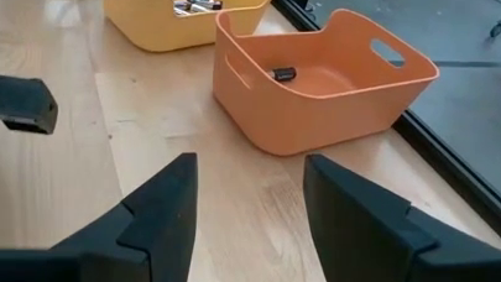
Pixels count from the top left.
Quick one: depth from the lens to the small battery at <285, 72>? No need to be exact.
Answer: About 456 mm from the camera.
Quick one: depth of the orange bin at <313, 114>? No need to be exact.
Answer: About 327 mm from the camera.
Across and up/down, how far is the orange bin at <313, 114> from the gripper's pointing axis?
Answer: To center the orange bin at <313, 114> on the tool axis, the gripper moves 68 mm to the right and 72 mm down.
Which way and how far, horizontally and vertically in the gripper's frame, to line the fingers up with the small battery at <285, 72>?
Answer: It's 67 mm to the right and 78 mm down in the gripper's frame.
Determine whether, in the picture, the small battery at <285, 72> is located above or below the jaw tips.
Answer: In the picture, the small battery at <285, 72> is above the jaw tips.
